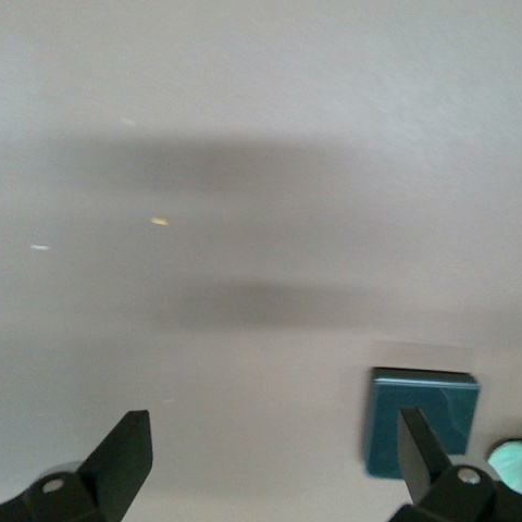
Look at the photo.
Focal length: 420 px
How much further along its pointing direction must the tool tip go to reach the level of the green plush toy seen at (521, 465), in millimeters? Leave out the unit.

108

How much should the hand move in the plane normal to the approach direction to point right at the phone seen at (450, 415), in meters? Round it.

right by 0.11 / down by 0.06

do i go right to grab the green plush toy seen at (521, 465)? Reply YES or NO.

YES

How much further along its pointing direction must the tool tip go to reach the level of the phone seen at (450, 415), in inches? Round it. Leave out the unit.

5

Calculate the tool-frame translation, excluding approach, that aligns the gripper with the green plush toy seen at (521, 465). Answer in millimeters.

right by 160 / down by 91

